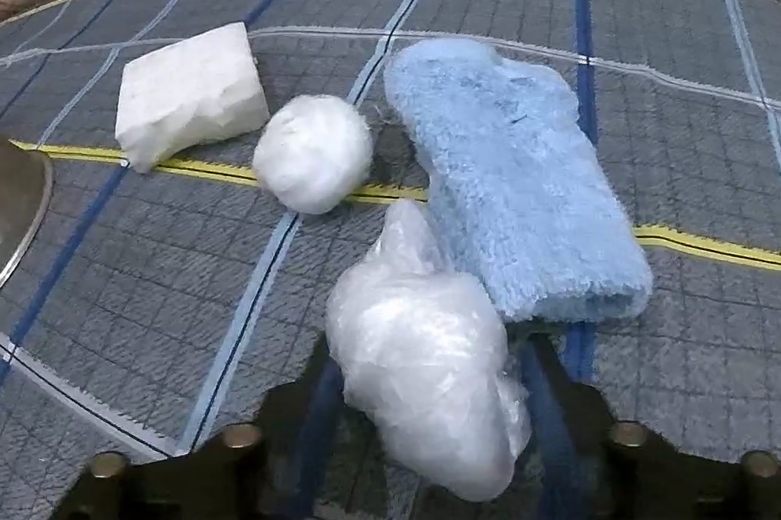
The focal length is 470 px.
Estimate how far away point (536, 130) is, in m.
0.143
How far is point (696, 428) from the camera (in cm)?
11.3
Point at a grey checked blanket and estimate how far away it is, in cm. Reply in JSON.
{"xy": [779, 180], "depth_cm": 17.0}
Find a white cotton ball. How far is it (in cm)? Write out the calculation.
Position in the image: (312, 153)
Edges: (272, 194), (357, 110)
Apparent size = √((357 − 272)² + (194 − 110)²) = 120 px
True size ≈ 4.1 cm
Distance = focal length × true size ÷ apparent size = 470 × 4.1 ÷ 120 = 16.1 cm
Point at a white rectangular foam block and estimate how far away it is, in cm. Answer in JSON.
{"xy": [192, 104], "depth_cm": 17.7}
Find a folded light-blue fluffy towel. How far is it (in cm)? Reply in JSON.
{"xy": [512, 187], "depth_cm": 12.3}
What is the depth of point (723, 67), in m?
0.217
